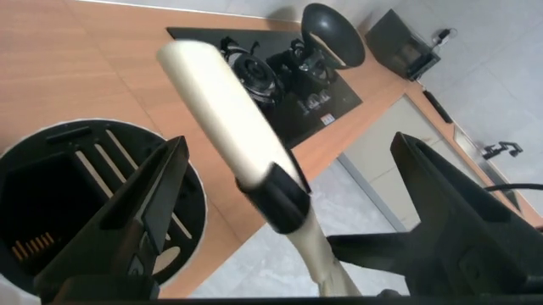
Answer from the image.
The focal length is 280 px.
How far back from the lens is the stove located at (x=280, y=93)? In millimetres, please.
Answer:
About 724 millimetres.
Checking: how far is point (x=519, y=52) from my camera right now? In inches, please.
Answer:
55.0 inches or so.
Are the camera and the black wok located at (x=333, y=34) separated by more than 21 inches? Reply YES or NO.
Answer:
YES
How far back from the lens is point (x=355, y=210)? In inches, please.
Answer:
I'd say 75.6 inches.
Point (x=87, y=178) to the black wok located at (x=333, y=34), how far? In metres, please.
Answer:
They're about 0.947 metres apart.
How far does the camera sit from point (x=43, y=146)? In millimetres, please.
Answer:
Estimated at 183 millimetres.
